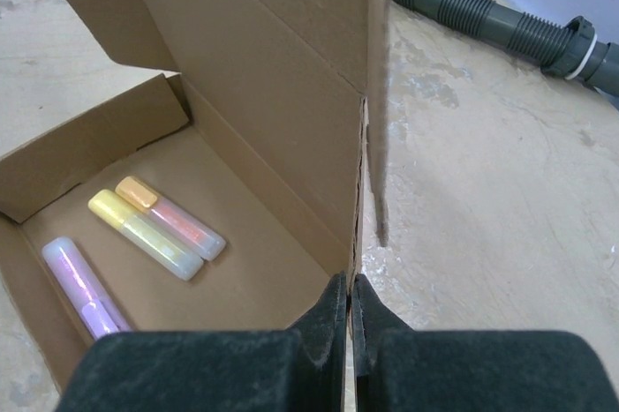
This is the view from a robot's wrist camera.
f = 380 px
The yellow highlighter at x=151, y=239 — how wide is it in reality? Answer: Roughly 2.3 cm.
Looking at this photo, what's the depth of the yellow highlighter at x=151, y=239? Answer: Maybe 32.6 cm.
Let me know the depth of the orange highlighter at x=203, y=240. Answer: The camera is 33.0 cm from the orange highlighter at x=203, y=240.
